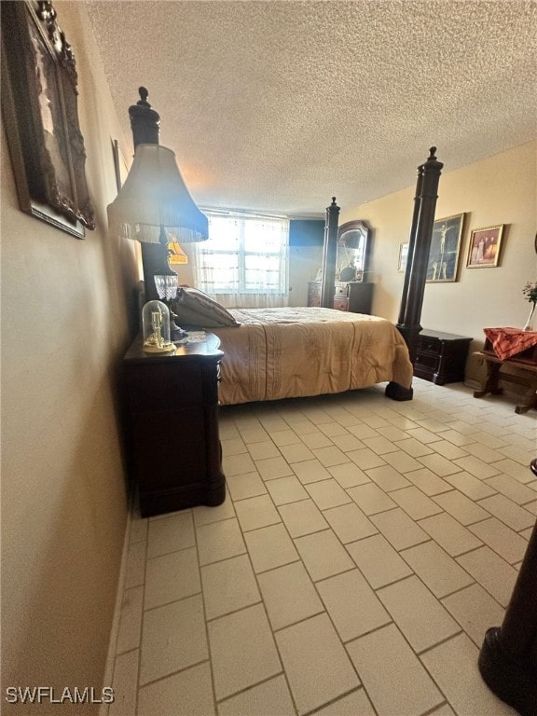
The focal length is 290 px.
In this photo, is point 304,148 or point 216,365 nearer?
point 216,365

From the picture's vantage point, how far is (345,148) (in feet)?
9.55

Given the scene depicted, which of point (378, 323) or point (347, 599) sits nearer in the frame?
point (347, 599)

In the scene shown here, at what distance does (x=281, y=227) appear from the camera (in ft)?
18.9

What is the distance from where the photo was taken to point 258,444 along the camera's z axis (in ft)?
6.64

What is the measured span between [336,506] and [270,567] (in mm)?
466

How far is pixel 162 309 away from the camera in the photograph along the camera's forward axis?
145cm

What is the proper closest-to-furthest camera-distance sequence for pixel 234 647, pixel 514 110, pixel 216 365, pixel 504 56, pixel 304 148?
pixel 234 647 < pixel 216 365 < pixel 504 56 < pixel 514 110 < pixel 304 148

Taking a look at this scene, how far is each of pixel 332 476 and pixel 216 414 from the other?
0.83 meters

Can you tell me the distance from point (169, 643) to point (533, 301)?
11.3 feet

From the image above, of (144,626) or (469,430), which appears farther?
(469,430)

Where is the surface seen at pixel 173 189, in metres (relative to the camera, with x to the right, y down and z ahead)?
(-0.41, -0.73, 1.24)

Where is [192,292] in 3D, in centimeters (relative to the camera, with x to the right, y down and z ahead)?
(-57, -49, 216)

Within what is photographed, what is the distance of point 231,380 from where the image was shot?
2281 millimetres

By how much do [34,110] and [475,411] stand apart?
3.26m

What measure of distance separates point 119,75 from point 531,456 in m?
3.70

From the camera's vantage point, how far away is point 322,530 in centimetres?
133

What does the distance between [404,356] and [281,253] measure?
396 cm

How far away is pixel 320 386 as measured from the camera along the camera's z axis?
255 centimetres

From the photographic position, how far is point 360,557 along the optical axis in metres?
1.20

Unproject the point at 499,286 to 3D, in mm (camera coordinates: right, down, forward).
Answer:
(2402, -742, 2986)

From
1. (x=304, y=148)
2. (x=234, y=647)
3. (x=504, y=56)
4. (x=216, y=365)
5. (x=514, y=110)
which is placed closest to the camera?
(x=234, y=647)

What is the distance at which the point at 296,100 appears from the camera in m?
2.14
